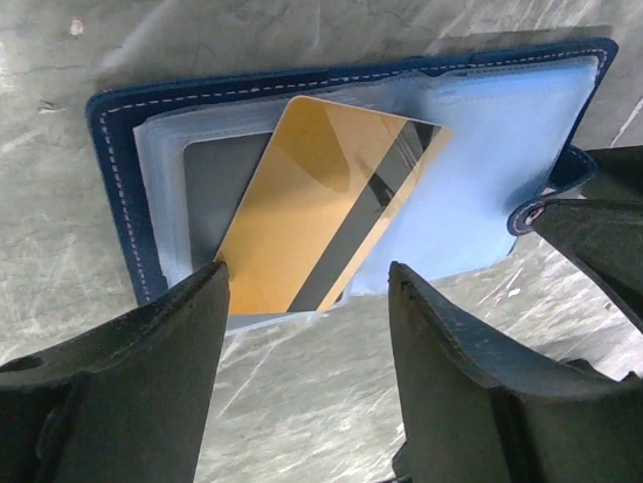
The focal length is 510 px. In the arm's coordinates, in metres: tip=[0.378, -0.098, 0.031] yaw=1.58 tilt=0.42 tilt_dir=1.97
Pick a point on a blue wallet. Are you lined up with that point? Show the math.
Blue wallet: at (507, 96)
Going straight down, the gripper lands at: (292, 243)
Gap right in the image ~ 0.068 m
Gap up in the image ~ 0.038 m
Image right, in the arm's axes = (cos(yaw), sin(yaw)) = (cos(1.58), sin(1.58)) = (-0.009, 1.000)
Image up, in the arm's axes = (-sin(yaw), cos(yaw)) = (-1.000, -0.009)
Move = gap right * image right + gap up * image up = 0.068 * (-0.009, 1.000) + 0.038 * (-1.000, -0.009) = (-0.039, 0.068) m
Target = tip + move = (0.378, -0.098) + (-0.039, 0.068) = (0.339, -0.030) m
Length of the move = sqrt((-0.039)**2 + 0.068**2) = 0.078 m
Lined up (within 0.02 m)? 0.078 >= 0.02, so no
